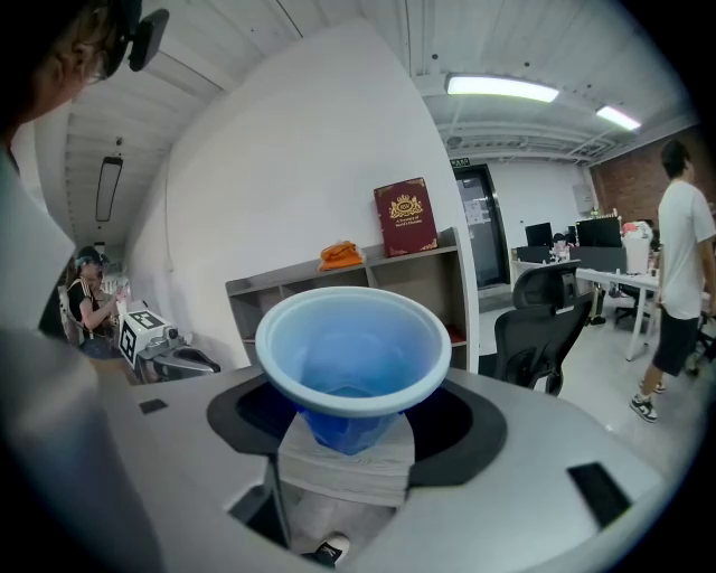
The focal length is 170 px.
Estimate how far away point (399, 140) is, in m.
0.495
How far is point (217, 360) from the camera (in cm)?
95.1
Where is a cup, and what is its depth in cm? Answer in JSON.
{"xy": [351, 356], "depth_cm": 9.9}
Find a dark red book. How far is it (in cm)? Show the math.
Position in the image: (405, 218)
Edge pixels: (380, 222), (432, 212)
Apparent size = √((432 - 380)² + (222 - 212)²) = 53 px
Actual size ≈ 15.8 cm
Distance from the camera = focal length × actual size / apparent size = 170 × 15.8 / 53 = 50.7 cm
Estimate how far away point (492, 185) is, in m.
2.343
